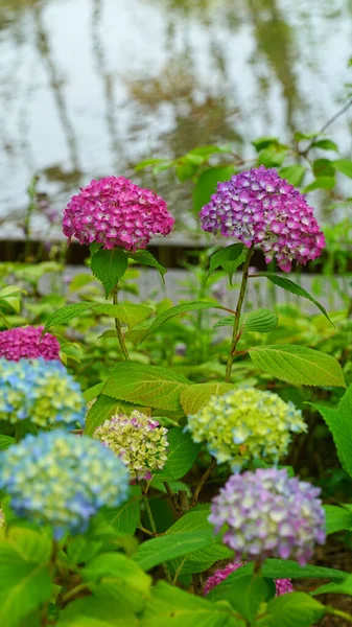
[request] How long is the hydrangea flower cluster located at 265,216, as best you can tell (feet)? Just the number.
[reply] 0.5
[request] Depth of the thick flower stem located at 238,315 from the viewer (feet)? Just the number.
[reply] 5.2
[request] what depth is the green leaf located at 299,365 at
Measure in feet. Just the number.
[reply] 5.1
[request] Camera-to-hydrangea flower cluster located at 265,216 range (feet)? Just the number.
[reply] 5.0
